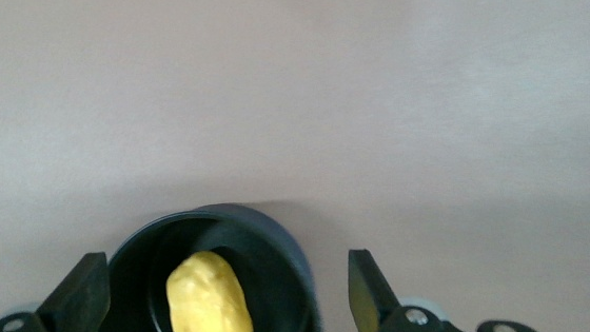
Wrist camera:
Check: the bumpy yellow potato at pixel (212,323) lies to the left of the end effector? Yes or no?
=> Yes
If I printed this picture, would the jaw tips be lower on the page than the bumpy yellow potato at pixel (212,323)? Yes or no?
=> No.
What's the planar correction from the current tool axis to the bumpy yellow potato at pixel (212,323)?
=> Go 2.1 cm to the left and 12.2 cm down.
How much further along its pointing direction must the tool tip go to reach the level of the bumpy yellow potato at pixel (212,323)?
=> Still 13.6 cm.
